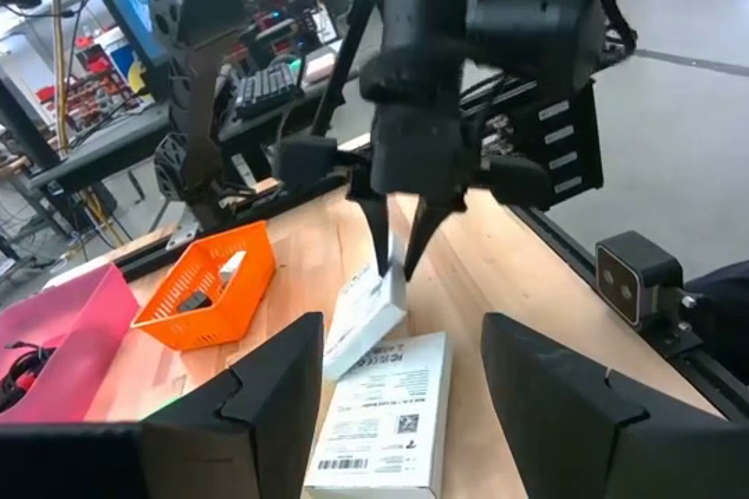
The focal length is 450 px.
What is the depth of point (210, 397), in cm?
6.4
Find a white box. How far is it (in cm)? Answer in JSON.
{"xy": [376, 459], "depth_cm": 26.7}
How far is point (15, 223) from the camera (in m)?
3.77
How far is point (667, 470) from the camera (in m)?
0.05
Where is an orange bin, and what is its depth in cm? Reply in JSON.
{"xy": [210, 326], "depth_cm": 44.0}
